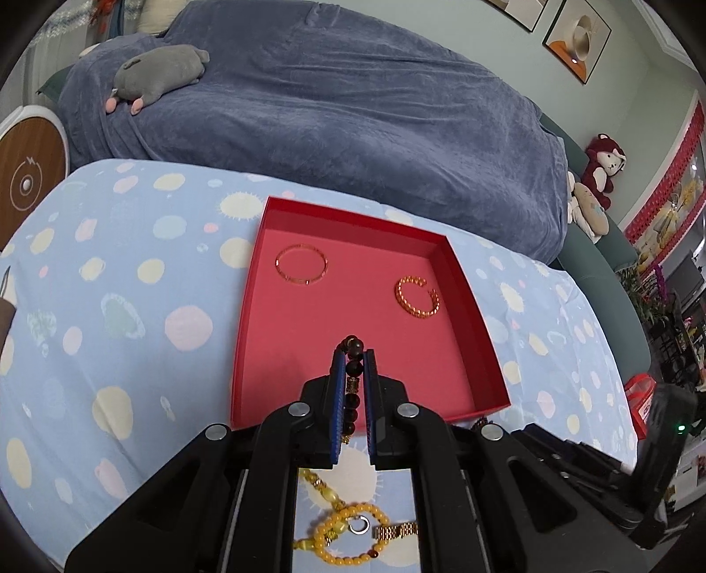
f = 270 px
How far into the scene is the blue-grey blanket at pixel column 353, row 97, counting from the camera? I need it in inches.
35.8
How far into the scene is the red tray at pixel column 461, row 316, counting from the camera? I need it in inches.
12.0
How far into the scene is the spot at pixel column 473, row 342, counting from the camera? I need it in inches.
11.0
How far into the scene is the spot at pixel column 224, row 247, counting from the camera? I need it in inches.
11.1
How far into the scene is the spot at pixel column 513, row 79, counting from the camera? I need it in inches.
42.8
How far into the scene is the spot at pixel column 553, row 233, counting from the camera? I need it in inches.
39.8
